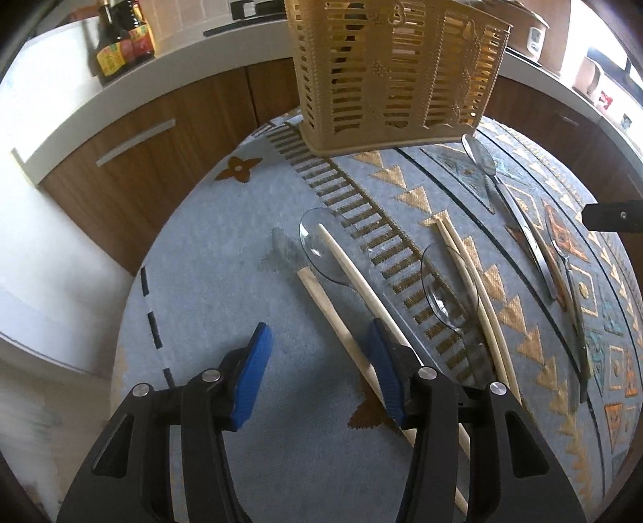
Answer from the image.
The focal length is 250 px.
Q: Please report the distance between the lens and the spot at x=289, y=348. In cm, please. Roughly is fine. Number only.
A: 12
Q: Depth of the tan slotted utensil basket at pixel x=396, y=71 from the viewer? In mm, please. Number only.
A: 130
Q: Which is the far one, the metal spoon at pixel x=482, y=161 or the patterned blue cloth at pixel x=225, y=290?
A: metal spoon
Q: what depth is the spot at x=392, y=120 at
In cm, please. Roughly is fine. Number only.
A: 17
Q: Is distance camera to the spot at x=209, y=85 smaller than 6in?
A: No
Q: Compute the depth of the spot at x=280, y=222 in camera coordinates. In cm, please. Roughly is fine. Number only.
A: 16
